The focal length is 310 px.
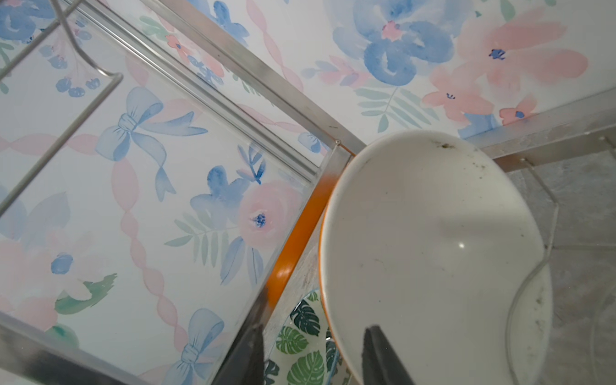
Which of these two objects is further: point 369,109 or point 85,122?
point 85,122

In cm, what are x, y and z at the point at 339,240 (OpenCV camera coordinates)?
(1.3, 1.8, 12.8)

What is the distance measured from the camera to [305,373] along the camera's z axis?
332 mm

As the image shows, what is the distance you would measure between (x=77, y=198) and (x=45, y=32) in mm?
276

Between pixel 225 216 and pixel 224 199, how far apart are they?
31 mm

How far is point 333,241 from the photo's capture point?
125 mm

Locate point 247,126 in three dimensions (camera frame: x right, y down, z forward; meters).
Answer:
(-0.127, -0.129, 0.635)

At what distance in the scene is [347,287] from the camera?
0.412 feet

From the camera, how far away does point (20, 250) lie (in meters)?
0.491

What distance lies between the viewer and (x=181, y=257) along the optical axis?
58.5 centimetres

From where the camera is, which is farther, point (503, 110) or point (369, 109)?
point (369, 109)

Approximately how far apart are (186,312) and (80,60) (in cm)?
47.0

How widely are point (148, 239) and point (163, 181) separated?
10.1 cm

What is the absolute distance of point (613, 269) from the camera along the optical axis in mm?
169

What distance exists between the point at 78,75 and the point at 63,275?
12.76 inches

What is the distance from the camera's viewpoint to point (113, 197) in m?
0.551

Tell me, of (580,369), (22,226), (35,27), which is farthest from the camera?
(35,27)

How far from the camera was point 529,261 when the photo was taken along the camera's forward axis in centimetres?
15.4

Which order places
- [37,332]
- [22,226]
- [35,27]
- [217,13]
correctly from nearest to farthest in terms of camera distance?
1. [37,332]
2. [217,13]
3. [22,226]
4. [35,27]

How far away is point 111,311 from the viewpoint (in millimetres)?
532

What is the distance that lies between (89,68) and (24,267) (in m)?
0.330

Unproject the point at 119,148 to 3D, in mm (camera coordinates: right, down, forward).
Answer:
(-341, -77, 562)
